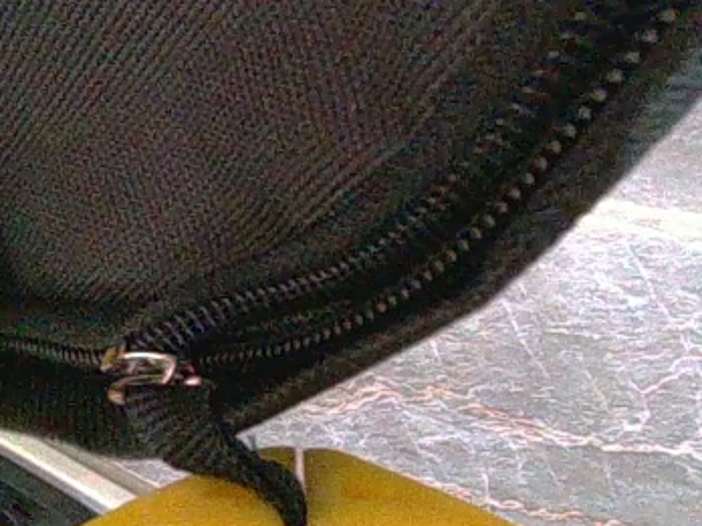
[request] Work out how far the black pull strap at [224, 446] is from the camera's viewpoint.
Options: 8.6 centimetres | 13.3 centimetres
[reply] 8.6 centimetres
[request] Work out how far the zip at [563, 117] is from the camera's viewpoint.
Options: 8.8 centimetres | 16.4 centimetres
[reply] 8.8 centimetres
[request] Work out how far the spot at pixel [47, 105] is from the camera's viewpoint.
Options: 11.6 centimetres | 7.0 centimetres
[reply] 11.6 centimetres
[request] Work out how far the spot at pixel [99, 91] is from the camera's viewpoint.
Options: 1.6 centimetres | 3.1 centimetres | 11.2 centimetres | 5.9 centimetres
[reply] 11.2 centimetres
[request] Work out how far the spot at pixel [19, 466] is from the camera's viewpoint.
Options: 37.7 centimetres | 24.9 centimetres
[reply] 37.7 centimetres
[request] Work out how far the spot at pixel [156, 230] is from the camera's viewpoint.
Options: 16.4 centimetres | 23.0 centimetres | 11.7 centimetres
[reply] 11.7 centimetres
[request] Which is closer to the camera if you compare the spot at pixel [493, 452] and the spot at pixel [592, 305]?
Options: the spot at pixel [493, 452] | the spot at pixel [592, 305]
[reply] the spot at pixel [592, 305]
